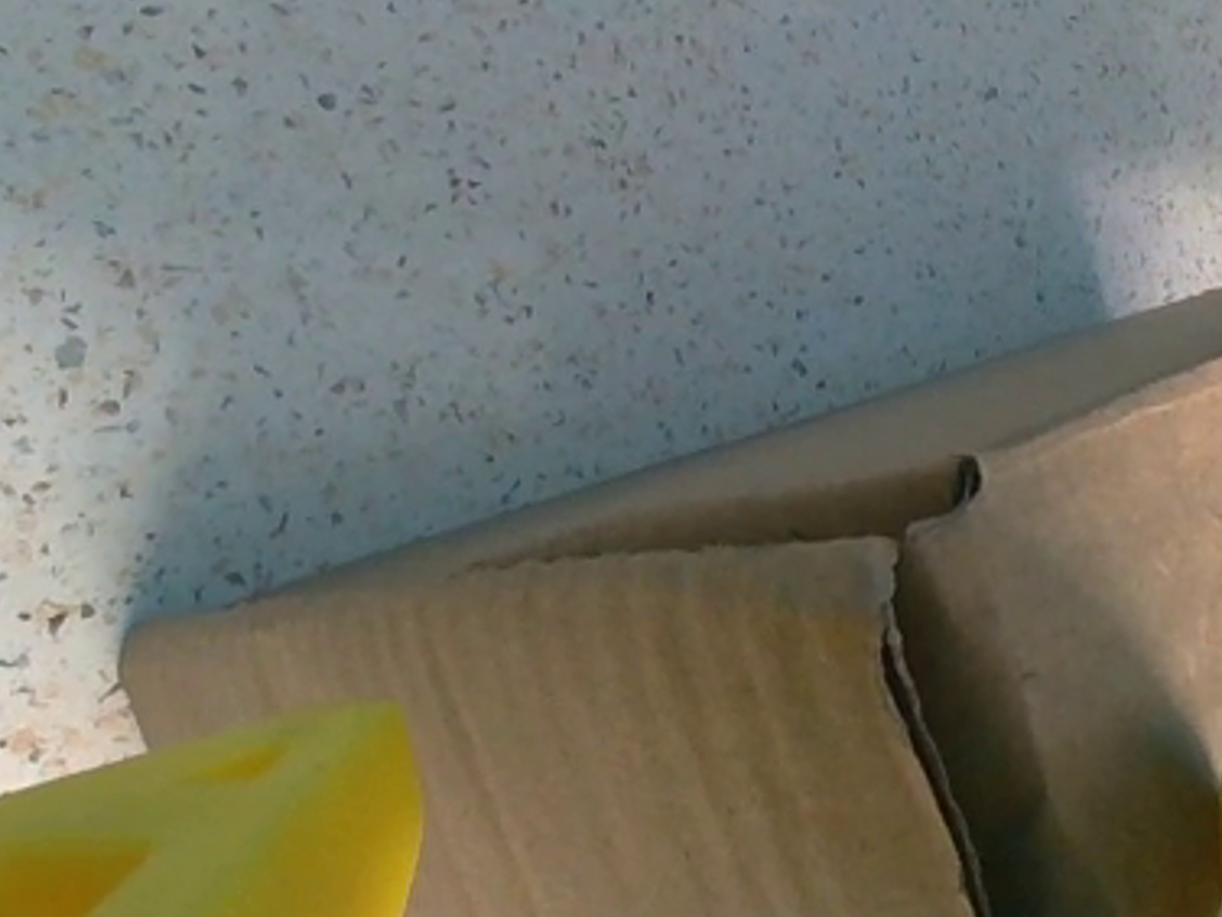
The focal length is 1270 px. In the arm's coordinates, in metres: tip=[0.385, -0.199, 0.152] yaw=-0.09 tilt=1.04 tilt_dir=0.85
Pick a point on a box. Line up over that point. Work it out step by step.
Box: pixel (820, 730)
Where the gripper would land: (813, 768)
Offset right in the image: about -0.008 m
Offset up in the image: about 0.002 m
Image right, in the arm's axes = (cos(yaw), sin(yaw)) = (cos(-0.09), sin(-0.09)) = (0.996, -0.090)
Image up, in the arm's axes = (-sin(yaw), cos(yaw)) = (0.090, 0.996)
Move = offset right * image right + offset up * image up = -0.008 * (0.996, -0.090) + 0.002 * (0.090, 0.996) = (-0.008, 0.003) m
New position = tip + move = (0.385, -0.199) + (-0.008, 0.003) = (0.377, -0.196) m
Distance to move = sqrt((-0.008)^2 + 0.003^2) = 0.009 m
Lined up to begin with (within 0.02 m)? 0.009 < 0.02, so yes
